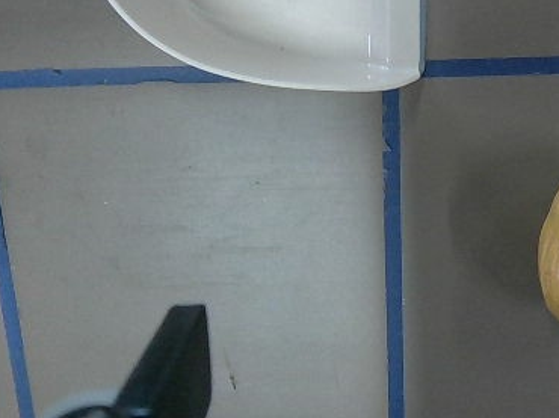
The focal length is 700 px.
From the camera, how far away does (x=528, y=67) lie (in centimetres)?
39.0

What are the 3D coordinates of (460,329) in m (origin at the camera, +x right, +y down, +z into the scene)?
(0.115, 0.077, 0.440)

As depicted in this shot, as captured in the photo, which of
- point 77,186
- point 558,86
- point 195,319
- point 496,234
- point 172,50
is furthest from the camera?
point 77,186

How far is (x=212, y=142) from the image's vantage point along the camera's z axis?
43.1 centimetres

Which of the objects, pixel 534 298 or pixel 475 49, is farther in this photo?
pixel 534 298

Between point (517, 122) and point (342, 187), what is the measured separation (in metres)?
0.113

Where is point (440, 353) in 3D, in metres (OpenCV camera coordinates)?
(0.103, 0.093, 0.447)

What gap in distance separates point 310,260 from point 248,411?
113 millimetres

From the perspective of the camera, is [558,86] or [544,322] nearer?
[558,86]

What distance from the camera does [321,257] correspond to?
0.440 m

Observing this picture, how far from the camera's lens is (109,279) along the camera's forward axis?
467mm

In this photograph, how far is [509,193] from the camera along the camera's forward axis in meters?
0.410

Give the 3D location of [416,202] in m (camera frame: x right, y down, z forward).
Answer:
(0.084, -0.003, 0.422)

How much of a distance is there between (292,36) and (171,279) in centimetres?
17.3

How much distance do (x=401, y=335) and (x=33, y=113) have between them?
10.47 inches

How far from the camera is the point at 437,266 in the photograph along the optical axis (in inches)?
16.95

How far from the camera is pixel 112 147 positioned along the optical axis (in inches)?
17.33

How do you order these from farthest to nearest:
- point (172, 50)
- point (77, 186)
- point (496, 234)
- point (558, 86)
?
point (77, 186), point (496, 234), point (558, 86), point (172, 50)

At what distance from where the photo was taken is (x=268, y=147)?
427mm

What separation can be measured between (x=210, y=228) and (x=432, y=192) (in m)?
0.140

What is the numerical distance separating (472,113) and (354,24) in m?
0.088

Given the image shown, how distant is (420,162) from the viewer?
1.364 feet

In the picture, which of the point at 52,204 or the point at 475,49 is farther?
the point at 52,204
